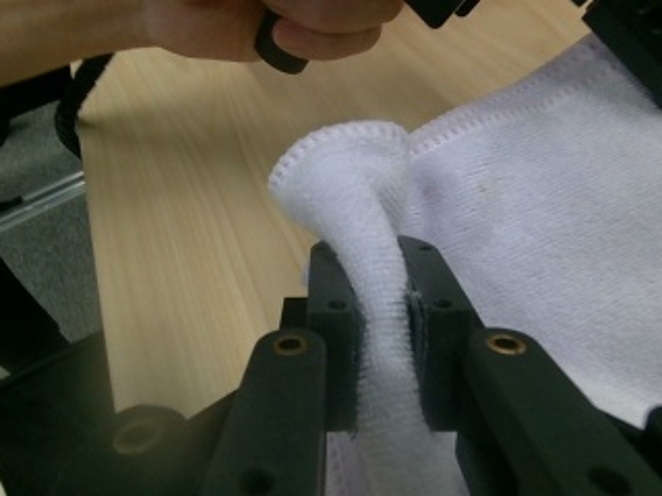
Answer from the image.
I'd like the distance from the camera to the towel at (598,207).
13.2 centimetres
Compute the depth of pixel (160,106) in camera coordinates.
26.2 centimetres
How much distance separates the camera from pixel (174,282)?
18.9 centimetres
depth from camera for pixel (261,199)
20.7 centimetres
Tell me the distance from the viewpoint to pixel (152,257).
19.9 centimetres
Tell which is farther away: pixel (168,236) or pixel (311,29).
pixel (168,236)
